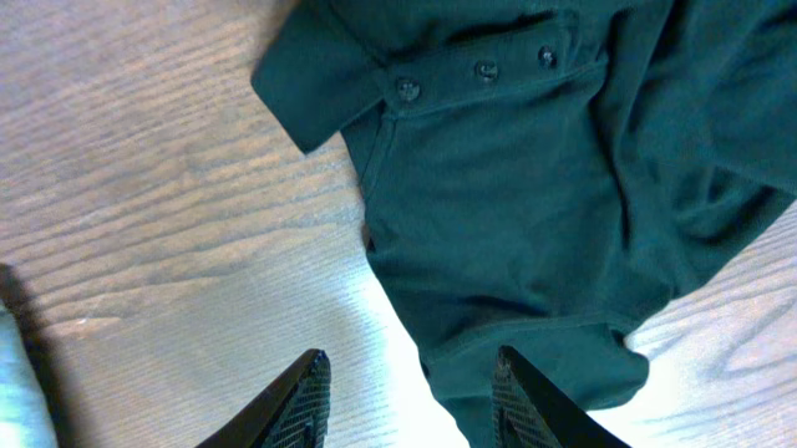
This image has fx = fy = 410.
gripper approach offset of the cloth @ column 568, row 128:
16.7 centimeters
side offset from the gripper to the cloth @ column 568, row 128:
right: 9.8 centimeters
